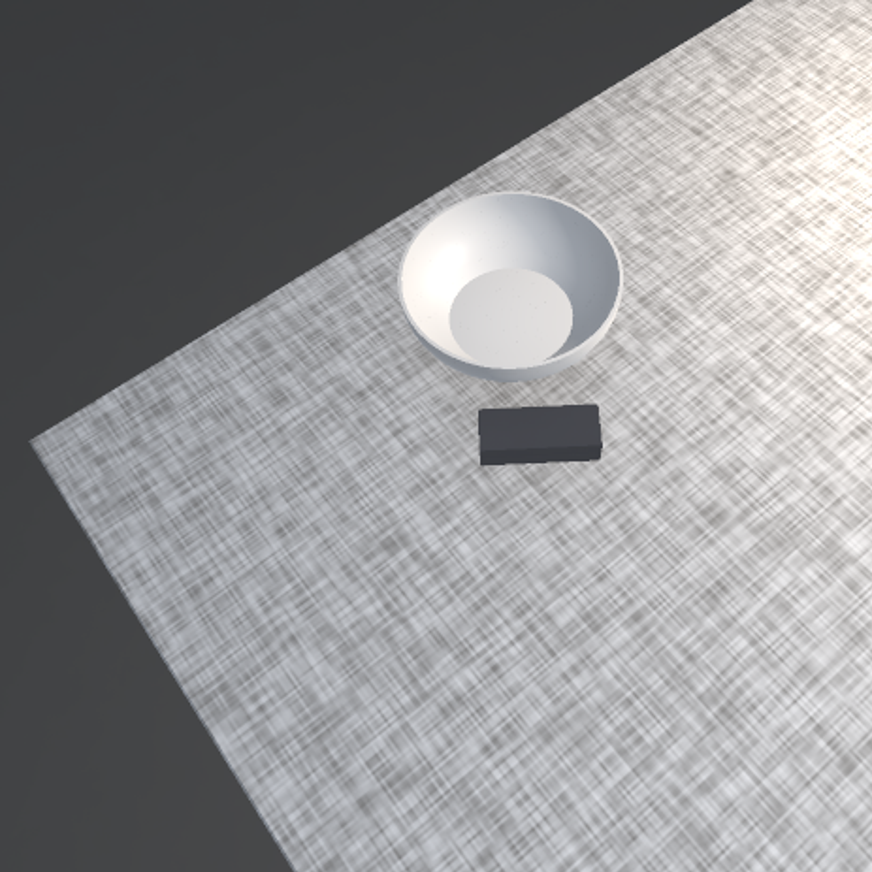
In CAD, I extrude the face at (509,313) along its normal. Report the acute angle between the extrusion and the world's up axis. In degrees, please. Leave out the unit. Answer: 0
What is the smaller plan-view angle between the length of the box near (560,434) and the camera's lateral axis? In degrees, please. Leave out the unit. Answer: 0
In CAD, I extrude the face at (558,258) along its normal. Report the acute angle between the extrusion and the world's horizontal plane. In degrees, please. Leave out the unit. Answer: 48
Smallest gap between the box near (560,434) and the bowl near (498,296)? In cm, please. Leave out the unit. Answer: 2.0
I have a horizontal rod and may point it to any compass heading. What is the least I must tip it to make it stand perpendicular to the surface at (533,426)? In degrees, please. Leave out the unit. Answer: 90
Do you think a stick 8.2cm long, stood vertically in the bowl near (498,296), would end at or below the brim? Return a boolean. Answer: false
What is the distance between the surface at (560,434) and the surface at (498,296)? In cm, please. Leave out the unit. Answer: 15.6
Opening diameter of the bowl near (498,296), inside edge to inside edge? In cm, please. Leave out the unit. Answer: 17.2
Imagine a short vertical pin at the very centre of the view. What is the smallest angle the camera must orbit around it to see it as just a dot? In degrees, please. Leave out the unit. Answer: 30
